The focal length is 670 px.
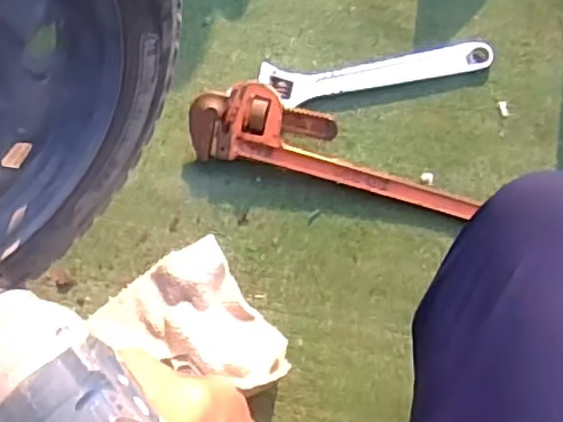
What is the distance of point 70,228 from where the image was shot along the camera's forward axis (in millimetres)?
548

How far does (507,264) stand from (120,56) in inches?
11.60

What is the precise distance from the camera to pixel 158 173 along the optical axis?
27.84 inches

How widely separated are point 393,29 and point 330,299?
11.87 inches

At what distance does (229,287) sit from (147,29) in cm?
29.7

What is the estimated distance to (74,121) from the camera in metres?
0.512

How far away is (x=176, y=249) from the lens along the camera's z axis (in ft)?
2.249

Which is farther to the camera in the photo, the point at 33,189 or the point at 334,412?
the point at 334,412

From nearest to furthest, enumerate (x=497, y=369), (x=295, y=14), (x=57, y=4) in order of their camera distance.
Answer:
1. (x=497, y=369)
2. (x=57, y=4)
3. (x=295, y=14)

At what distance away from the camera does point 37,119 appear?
0.471m

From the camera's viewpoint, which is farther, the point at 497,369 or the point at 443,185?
the point at 443,185

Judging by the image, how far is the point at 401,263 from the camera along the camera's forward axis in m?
0.682

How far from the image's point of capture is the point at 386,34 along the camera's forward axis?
2.400ft

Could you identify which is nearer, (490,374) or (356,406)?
(490,374)

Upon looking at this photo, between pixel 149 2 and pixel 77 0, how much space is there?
1.84 inches

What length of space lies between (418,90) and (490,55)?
88mm

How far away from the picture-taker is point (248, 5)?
751mm

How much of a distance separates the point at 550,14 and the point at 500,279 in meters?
0.482

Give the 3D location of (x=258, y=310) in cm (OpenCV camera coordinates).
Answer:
(-2.4, 10.2, 68.7)

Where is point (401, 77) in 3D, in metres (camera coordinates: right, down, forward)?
(0.128, -0.144, 0.719)

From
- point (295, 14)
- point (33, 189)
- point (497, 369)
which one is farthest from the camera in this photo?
point (295, 14)

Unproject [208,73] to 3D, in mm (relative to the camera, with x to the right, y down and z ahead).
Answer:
(-80, -150, 736)

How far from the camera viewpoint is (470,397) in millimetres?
373
